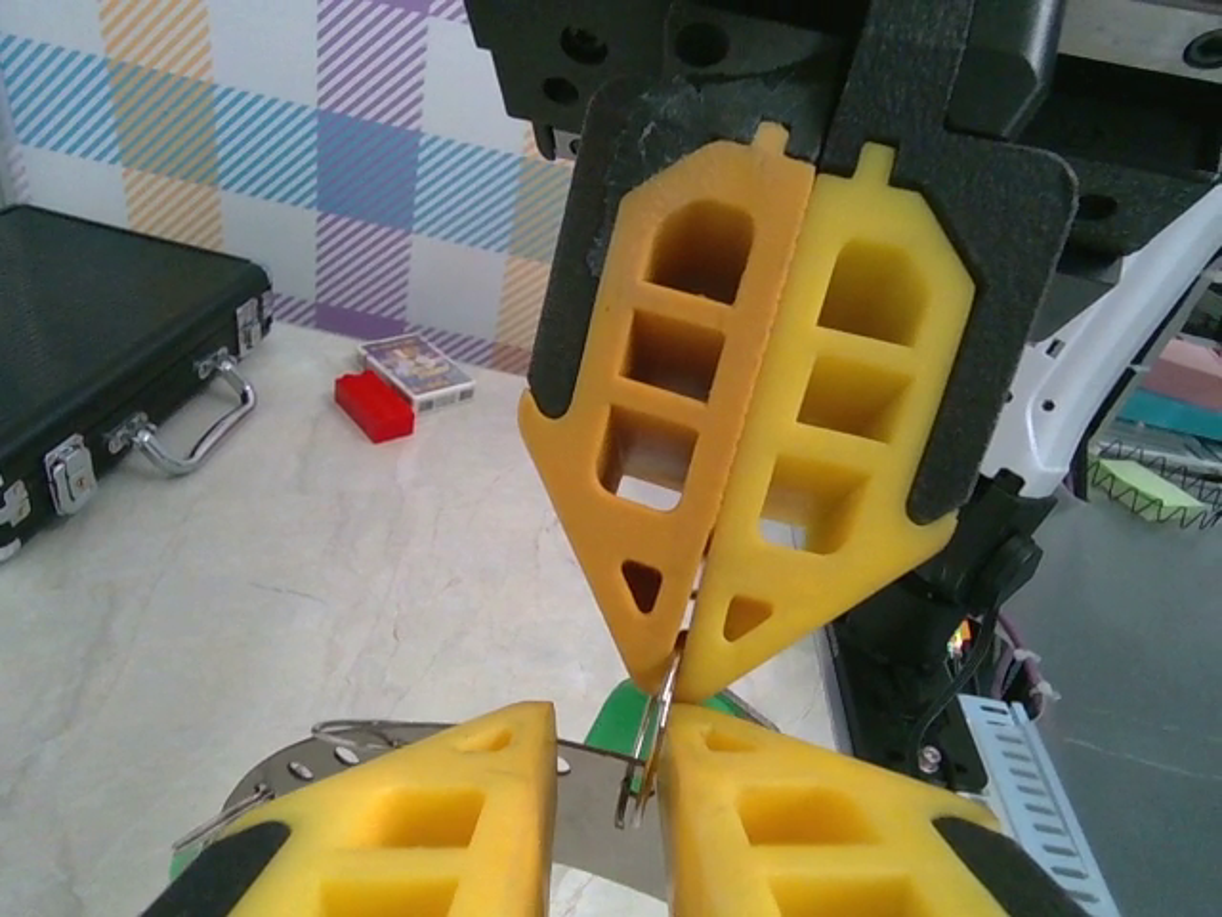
**Tell me the width of the red block at <375, 407> in the real world. Answer in centimetres. Leave out the unit.**
3.9

**Out of the black case at <96, 365> and the small card box at <421, 367>, which is closer in?**
black case

**Find the real distance, not the image one, between the black case at <96, 365> and the small card box at <421, 367>. Answer in centimetres. Leave out the unit.**
22.5

**Range to the red block at <375, 407>? Answer in centimetres. Leave out the unit.**
53.9

